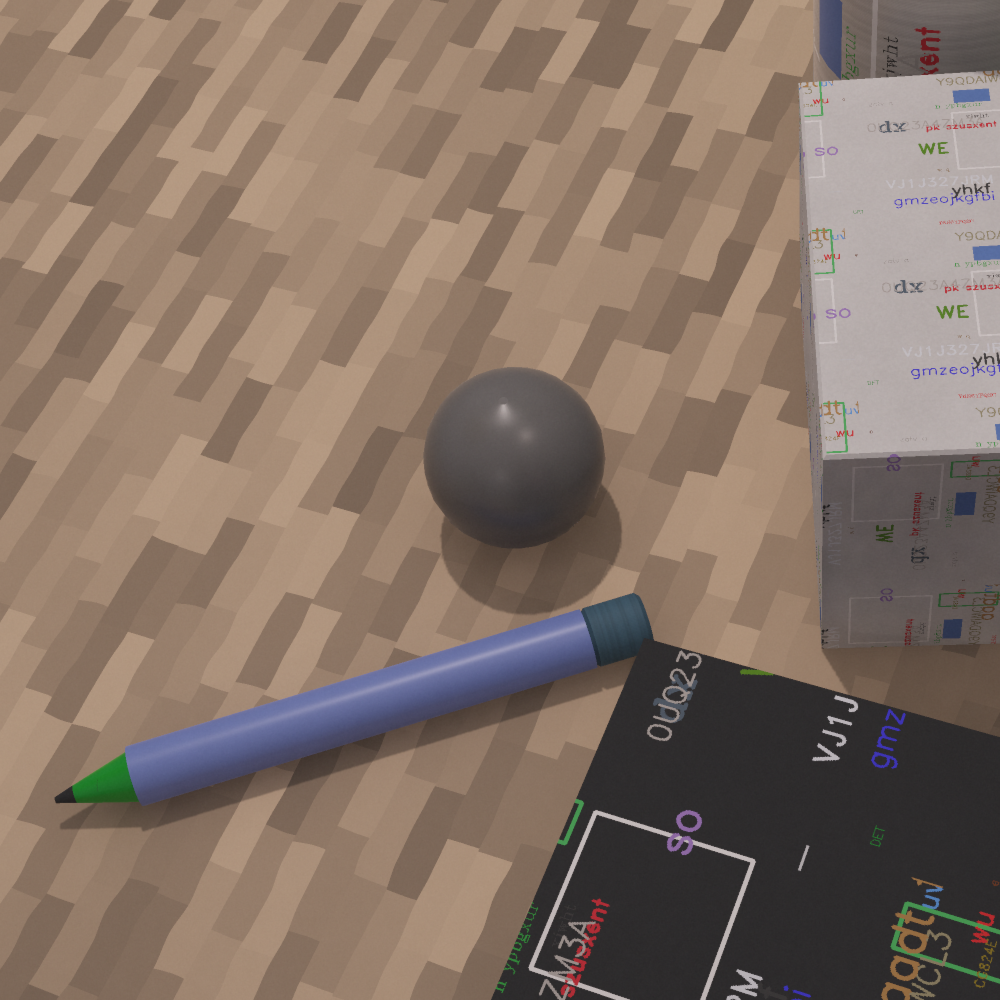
Estimate depth: the ball @ (x=514, y=457). Measure in inches.
Close to 19.3 in.
Give the depth of the marker @ (x=368, y=704) relative to the camera. Measure in inches.
It's about 19.1 in away.
Can you measure the spot at (x=355, y=54) to the ball @ (x=514, y=457) in inches?
About 8.1 in, straight-line.
Please compare the spot at (x=872, y=845) and the spot at (x=652, y=438) and say which is nearer to the camera.
The closer one is the spot at (x=872, y=845).
